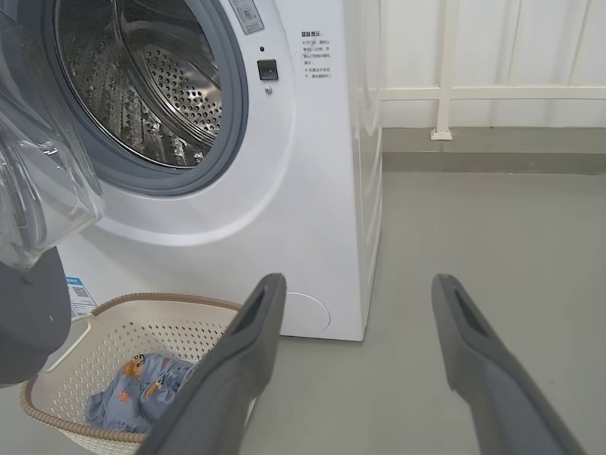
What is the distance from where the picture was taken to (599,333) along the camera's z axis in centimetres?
57.5

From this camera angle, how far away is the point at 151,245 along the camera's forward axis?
602 millimetres

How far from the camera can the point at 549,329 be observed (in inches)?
23.61

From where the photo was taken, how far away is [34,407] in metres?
0.476

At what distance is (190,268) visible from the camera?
61.0cm

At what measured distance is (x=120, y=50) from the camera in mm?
773

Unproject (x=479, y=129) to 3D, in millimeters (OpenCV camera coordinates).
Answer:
(623, -349, 1266)

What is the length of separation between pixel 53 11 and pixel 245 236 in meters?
0.393

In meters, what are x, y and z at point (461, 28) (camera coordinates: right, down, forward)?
(0.475, -0.600, 1.068)

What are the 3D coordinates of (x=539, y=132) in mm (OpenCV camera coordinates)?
(799, -321, 1181)

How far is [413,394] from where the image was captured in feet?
1.792

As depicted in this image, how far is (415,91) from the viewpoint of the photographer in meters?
1.140

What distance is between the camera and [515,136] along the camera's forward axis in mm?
1173

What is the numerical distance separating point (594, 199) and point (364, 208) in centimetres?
78.5

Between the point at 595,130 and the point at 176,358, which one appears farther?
the point at 595,130

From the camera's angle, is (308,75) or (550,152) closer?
(308,75)

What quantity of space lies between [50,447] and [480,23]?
1.375 meters

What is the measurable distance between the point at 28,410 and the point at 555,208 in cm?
110.7

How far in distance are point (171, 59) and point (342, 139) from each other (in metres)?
0.517

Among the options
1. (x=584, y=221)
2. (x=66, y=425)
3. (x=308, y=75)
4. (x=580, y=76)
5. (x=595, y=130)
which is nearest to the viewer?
(x=308, y=75)

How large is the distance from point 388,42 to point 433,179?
1.467 ft

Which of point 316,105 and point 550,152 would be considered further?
point 550,152

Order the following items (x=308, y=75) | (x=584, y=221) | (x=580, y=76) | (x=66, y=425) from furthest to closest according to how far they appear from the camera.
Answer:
(x=580, y=76)
(x=584, y=221)
(x=66, y=425)
(x=308, y=75)
